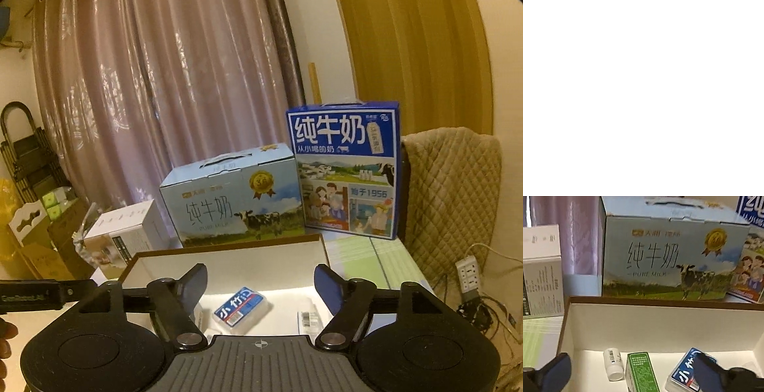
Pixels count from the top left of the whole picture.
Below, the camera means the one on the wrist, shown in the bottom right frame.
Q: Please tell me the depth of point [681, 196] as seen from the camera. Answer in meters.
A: About 1.293 meters.
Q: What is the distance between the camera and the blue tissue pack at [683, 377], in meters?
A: I'd say 0.356 meters.
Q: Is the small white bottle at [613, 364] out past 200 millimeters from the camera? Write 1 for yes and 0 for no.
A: 1
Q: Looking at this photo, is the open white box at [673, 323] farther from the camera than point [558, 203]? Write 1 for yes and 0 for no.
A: 0
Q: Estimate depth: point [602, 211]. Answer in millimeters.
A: Roughly 405 millimeters.
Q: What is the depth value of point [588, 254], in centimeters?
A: 146.4 centimeters.
